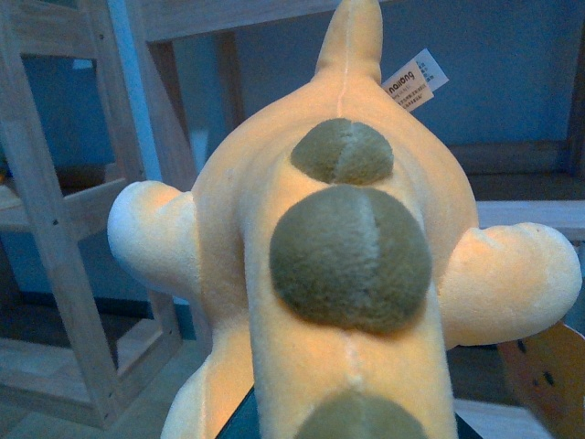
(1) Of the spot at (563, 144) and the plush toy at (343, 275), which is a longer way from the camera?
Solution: the spot at (563, 144)
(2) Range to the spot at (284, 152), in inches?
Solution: 3.1 inches
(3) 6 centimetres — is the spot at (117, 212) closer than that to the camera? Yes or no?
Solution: no
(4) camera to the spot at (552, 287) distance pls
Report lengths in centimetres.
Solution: 11.1 centimetres
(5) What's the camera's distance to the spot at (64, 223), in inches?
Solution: 25.8 inches
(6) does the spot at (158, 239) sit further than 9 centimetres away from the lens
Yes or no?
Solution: yes
